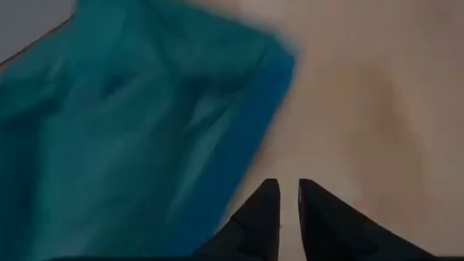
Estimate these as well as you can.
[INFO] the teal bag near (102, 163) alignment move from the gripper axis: left by 11.3 cm / down by 2.7 cm
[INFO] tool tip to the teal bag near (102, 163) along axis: 8.3 cm
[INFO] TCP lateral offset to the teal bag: left by 11.3 cm
